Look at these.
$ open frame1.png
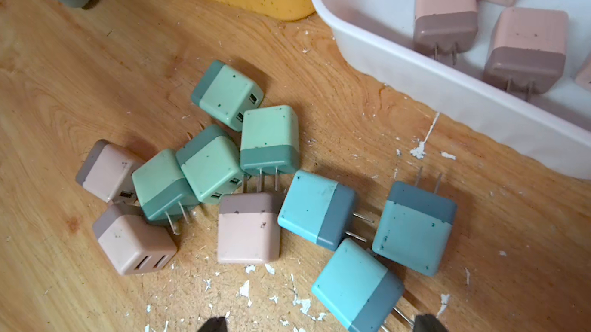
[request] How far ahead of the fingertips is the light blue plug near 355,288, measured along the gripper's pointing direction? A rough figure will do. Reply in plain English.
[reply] 7 centimeters along the approach axis.
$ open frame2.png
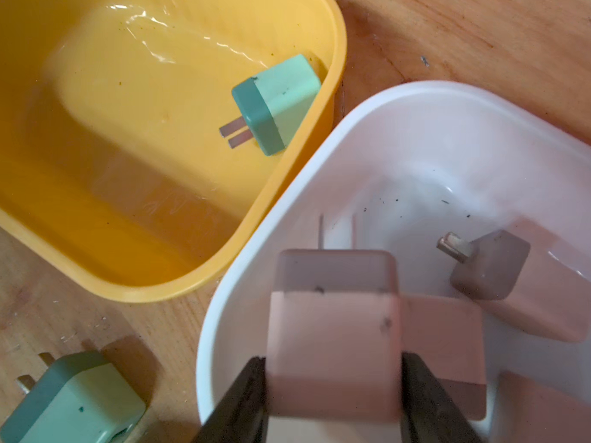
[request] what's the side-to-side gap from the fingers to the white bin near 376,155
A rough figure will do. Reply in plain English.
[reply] That's 2 centimeters to the right.
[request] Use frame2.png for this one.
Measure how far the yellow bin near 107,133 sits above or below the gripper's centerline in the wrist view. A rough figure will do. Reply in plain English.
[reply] A correction of 4 centimeters up.
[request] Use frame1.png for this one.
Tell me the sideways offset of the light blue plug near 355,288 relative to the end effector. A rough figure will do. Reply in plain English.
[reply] For the light blue plug near 355,288: 2 centimeters to the right.
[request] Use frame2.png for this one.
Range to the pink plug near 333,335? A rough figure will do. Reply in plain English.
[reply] The camera is 8 centimeters from the pink plug near 333,335.
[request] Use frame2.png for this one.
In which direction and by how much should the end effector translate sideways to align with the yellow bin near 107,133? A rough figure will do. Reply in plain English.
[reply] For the yellow bin near 107,133: 16 centimeters to the left.
